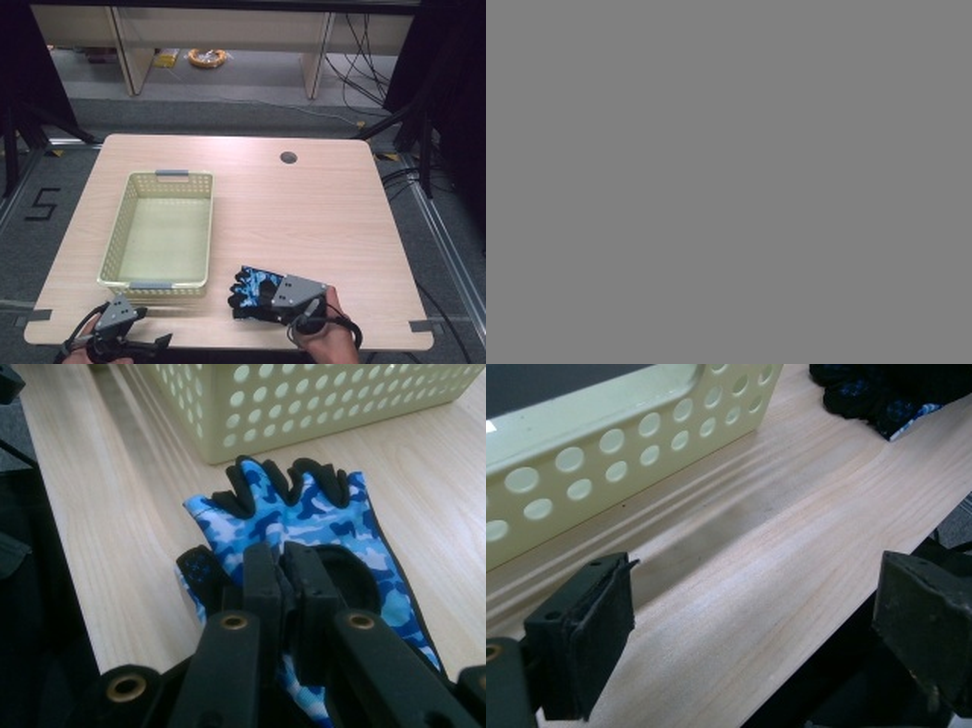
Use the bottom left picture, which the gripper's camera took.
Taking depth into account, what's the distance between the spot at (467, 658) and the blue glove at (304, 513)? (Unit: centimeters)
14.0 centimeters

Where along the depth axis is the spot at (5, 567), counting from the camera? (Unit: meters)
0.277 meters

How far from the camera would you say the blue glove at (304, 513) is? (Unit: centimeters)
13.1 centimeters

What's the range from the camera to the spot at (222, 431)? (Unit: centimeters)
20.1 centimeters

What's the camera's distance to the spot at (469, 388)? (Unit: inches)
13.2 inches

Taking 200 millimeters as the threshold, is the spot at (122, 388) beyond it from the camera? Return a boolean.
true

